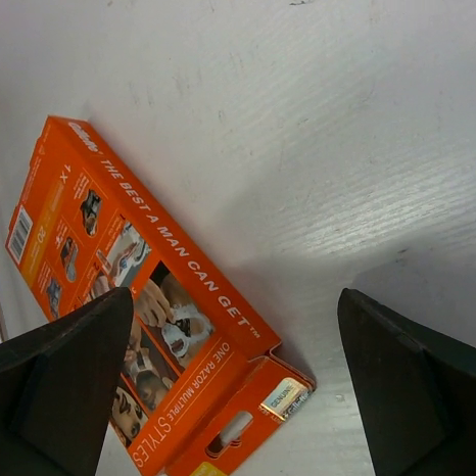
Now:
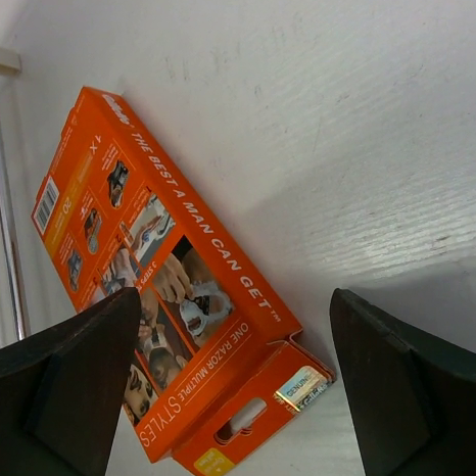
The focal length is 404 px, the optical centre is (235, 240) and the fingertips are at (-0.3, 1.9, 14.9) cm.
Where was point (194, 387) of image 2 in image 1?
[182, 406]
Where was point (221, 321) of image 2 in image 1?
[203, 341]
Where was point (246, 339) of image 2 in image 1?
[228, 358]
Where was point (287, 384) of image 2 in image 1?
[271, 396]
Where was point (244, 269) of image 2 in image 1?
[221, 289]
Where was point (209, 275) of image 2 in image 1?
[188, 298]
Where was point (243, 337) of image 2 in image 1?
[225, 356]
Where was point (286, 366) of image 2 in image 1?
[268, 379]
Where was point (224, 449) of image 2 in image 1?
[216, 462]
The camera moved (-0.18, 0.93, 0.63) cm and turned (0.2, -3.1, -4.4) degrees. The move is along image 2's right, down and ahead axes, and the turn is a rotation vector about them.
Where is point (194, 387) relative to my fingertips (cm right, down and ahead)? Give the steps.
In image 1: (182, 406)
Lens distortion: small
With the camera's turn undone = (182, 406) rotated by (-0.2, 3.1, 4.4) degrees = (191, 403)
Parallax in y = 403 − 387 = 16 px
Pixels from centre = 403 − 240 = 163 px
Depth = (focal length × move down − pixels from centre × move ahead) / parallax = (404 × 0.93 − 163 × 0.63) / 16 = (375.72 − 102.69) / 16 = 273.03 / 16 = 17.1 cm
Right of the camera = (x − centre x) × depth / focal length = (194 − 235) × 17.1 / 404 = -1.7 cm
Down from the camera = (y − centre y) × depth / focal length = (387 − 240) × 17.1 / 404 = 6.2 cm
From the fingertips = (right, down, depth) − fingertips = (-1.7, 6.2, 17.1) − (-0.3, 1.9, 14.9) = (-1.4, 4.3, 2.2) cm
If I closed now, would that point be between the fingertips? no
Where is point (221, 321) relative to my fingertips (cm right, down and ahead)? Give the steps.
In image 1: (203, 341)
Lens distortion: small
With the camera's turn undone = (203, 341) rotated by (-0.2, 3.1, 4.4) degrees = (217, 340)
Parallax in y = 340 − 321 = 19 px
Pixels from centre = 340 − 240 = 100 px
Depth = (focal length × move down − pixels from centre × move ahead) / parallax = (404 × 0.93 − 100 × 0.63) / 19 = (375.72 − 63) / 19 = 312.72 / 19 = 16.5 cm
Right of the camera = (x − centre x) × depth / focal length = (221 − 235) × 16.5 / 404 = -0.6 cm
Down from the camera = (y − centre y) × depth / focal length = (321 − 240) × 16.5 / 404 = 3.3 cm
From the fingertips = (right, down, depth) − fingertips = (-0.6, 3.3, 16.5) − (-0.3, 1.9, 14.9) = (-0.3, 1.4, 1.6) cm
If I closed now, would that point be between the fingertips? no
